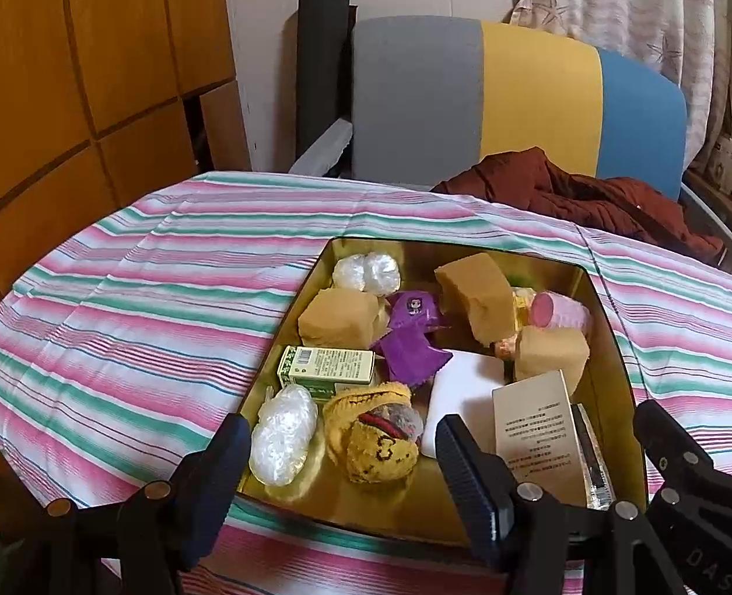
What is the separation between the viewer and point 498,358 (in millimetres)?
286

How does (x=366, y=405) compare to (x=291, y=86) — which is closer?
(x=366, y=405)

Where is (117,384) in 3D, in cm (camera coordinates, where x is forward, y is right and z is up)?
(28.0, -24.0, -8.1)

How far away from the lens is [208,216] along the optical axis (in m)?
0.524

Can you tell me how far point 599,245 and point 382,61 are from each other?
783mm

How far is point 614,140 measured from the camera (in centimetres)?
80.8

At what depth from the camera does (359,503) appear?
8.23 inches

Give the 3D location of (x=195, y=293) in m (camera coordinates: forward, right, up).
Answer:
(0.381, -0.196, 0.007)

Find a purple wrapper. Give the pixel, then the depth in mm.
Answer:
(412,350), 271 mm

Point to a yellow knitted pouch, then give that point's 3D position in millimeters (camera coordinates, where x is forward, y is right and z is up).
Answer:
[373, 440], at (193, 5, -81)

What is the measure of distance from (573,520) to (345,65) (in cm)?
119.4

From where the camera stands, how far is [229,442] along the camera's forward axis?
9.3 cm

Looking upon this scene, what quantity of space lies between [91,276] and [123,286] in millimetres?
90

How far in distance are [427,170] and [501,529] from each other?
1030mm

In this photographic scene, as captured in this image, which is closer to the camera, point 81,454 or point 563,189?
point 81,454

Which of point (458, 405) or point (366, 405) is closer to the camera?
point (366, 405)

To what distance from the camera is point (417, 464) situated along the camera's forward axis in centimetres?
22.7

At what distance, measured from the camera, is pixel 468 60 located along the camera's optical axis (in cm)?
81.7

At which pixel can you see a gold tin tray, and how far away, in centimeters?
(609, 347), 24.6 centimeters

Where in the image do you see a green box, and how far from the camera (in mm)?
(326, 368), 259 mm

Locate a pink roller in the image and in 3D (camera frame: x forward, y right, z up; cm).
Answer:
(564, 311), at (27.4, 17.1, -1.0)

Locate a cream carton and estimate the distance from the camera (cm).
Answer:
[540,433], 17.8 cm

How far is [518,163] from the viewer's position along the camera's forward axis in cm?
61.2
